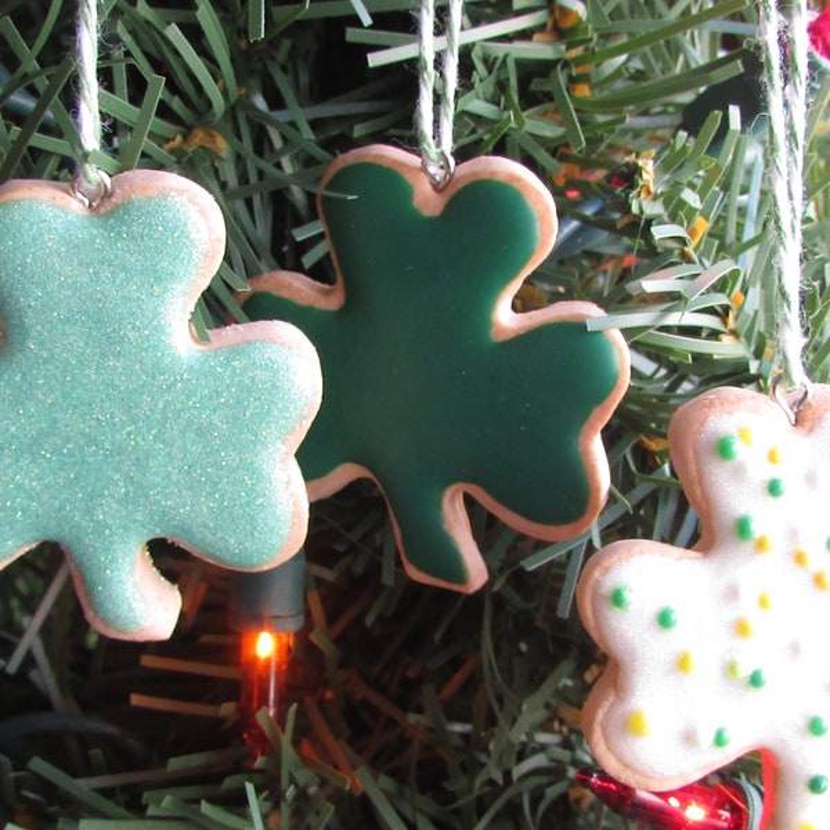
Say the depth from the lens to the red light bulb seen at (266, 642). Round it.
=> About 7 in
